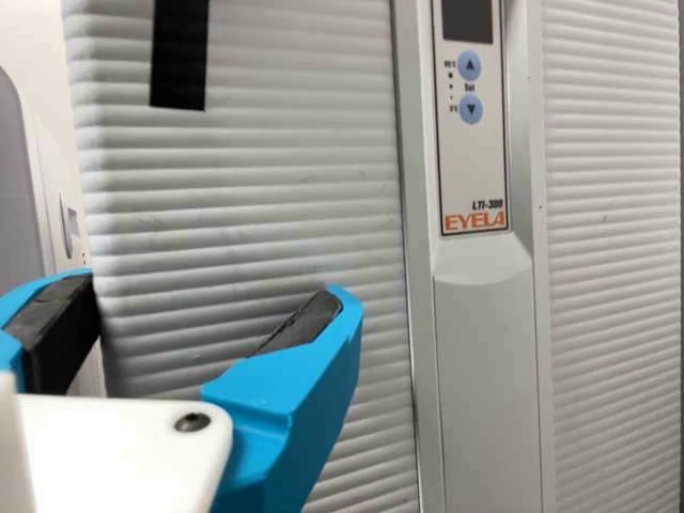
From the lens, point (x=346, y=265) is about 15.0 cm away.
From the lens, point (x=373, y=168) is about 15.1 cm away.
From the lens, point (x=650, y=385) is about 19.2 cm away.
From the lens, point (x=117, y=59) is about 12.0 cm away.
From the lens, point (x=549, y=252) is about 17.3 cm away.
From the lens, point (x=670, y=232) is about 18.9 cm away.
